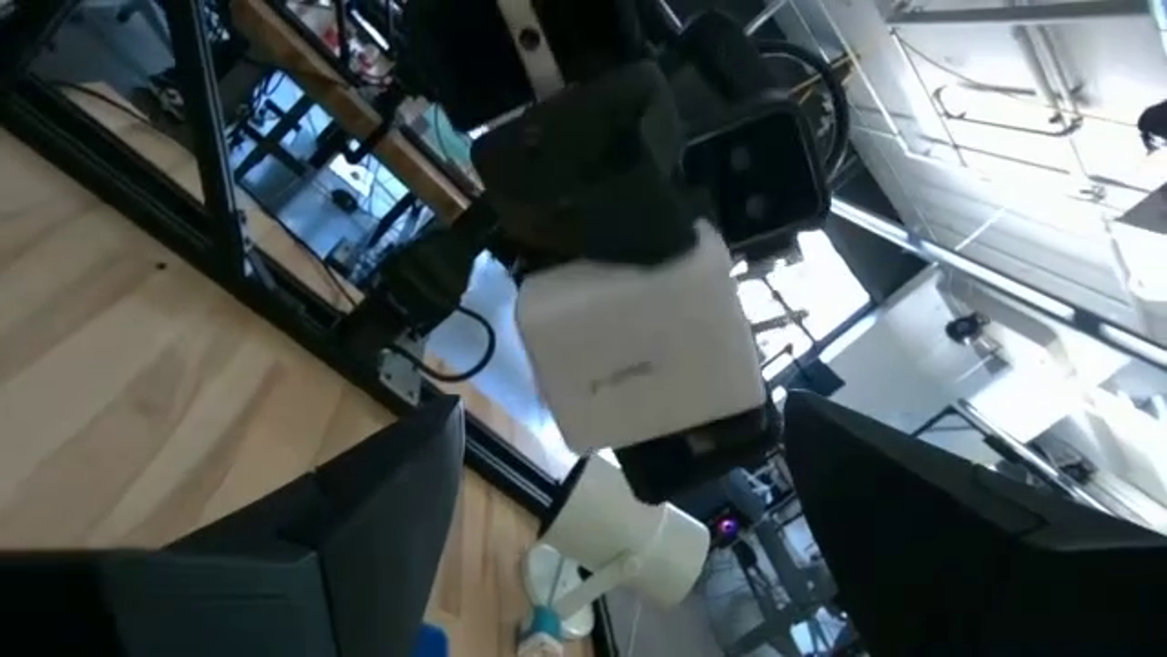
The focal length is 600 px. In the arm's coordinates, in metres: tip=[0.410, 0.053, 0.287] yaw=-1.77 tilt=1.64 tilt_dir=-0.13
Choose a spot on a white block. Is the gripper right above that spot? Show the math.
White block: pixel (637, 356)
Going straight down, the gripper lands: below the image
Gap right in the image ≈ -0.004 m
Gap up in the image ≈ 0.019 m
Image right, in the arm's axes = (cos(yaw), sin(yaw)) = (cos(-1.77), sin(-1.77)) = (-0.198, -0.980)
Image up, in the arm's axes = (-sin(yaw), cos(yaw)) = (0.980, -0.198)
Move = gap right × image right + gap up × image up = -0.004 × (-0.198, -0.980) + 0.019 × (0.980, -0.198) = (0.019, 0.000) m
Target = tip + move = (0.410, 0.053) + (0.019, 0.000) = (0.429, 0.053) m
Length of the move = √(0.019² + 0.000²) = 0.019 m
Lined up (within 0.02 m)? 0.019 < 0.02, so yes
